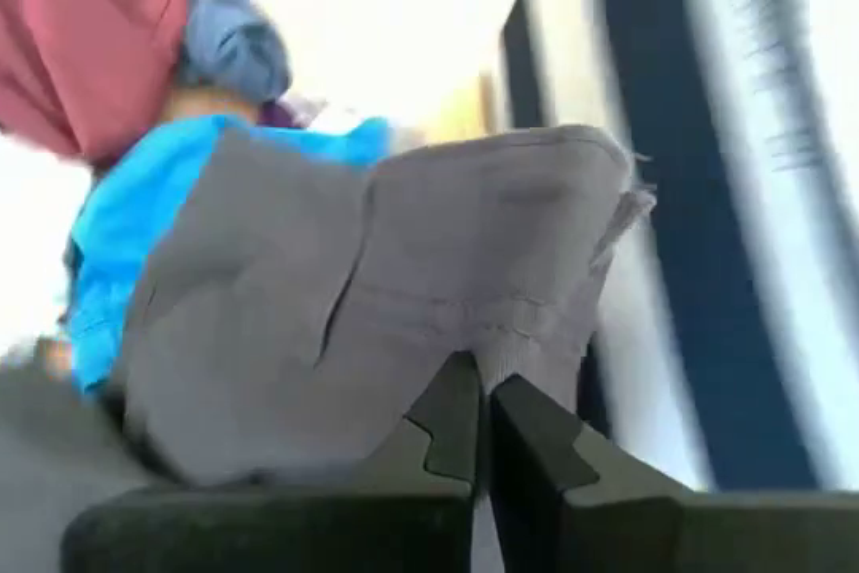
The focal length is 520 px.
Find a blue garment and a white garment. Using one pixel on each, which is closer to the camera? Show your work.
Blue garment: at (234, 53), depth ≈ 32.4 cm
White garment: at (11, 190), depth ≈ 27.6 cm
Compare the depths: 27.6 < 32.4
Closer to the camera: white garment
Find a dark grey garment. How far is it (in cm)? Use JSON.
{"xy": [330, 276], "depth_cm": 14.4}
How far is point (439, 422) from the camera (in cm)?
7.4
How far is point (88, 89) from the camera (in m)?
0.292
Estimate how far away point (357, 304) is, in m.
0.139
